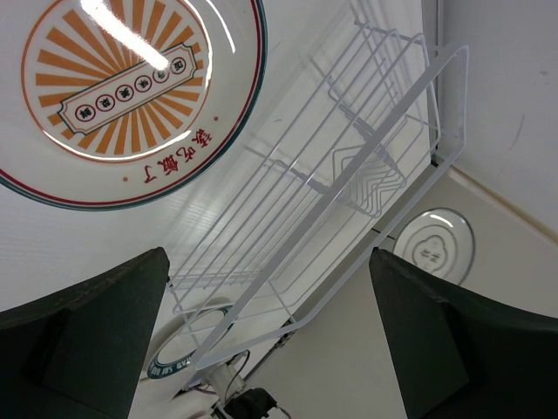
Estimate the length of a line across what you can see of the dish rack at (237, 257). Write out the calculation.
Actual span ≈ 60.2 cm
Edge pixels: (182, 334), (437, 48)
Span in pixels = √((437 - 182)² + (334 - 48)²) = 383 px
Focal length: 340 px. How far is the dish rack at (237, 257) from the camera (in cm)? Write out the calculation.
Distance from the camera = focal length × actual span / span in pixels = 340 × 60.2 / 383 = 53.4 cm
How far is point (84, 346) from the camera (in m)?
0.086
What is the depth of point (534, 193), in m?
0.841
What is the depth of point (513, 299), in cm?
99.1
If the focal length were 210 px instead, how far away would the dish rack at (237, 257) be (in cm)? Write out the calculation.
Distance from the camera = focal length × actual span / span in pixels = 210 × 60.2 / 383 = 33.0 cm
